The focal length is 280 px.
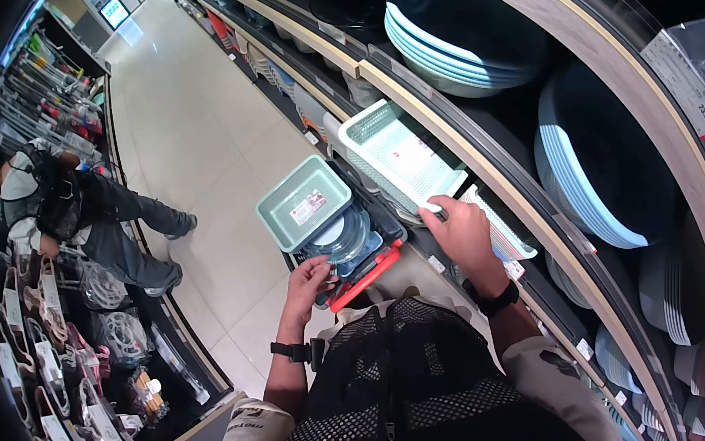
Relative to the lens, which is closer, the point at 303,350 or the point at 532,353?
the point at 532,353

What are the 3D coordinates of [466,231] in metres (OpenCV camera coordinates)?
(0.163, 0.017, 0.372)

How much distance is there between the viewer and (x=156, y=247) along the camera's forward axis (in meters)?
1.64

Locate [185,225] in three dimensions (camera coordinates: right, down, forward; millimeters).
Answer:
(-1108, 37, 1575)

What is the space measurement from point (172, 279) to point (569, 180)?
1936 mm

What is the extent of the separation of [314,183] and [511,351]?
36.19 inches

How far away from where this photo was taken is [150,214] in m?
1.30

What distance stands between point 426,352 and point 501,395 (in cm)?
16.1

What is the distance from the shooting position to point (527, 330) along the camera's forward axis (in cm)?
34.6

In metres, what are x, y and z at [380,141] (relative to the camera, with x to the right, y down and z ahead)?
(0.059, -0.172, 0.580)

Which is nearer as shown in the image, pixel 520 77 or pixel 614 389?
pixel 520 77

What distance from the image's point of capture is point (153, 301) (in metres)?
1.36

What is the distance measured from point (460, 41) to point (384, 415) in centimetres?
59.0

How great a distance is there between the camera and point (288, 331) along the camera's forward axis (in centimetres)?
48.7

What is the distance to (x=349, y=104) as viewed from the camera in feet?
2.68

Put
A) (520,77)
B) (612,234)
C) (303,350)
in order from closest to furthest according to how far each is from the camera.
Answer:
(612,234) < (520,77) < (303,350)

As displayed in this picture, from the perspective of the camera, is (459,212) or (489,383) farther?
(459,212)

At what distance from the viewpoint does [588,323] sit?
0.60 m

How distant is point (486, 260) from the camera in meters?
0.36

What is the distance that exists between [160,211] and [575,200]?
5.832ft

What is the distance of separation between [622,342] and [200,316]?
2006 mm

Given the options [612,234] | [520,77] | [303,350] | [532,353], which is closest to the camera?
[612,234]

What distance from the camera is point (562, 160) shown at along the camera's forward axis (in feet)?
0.84
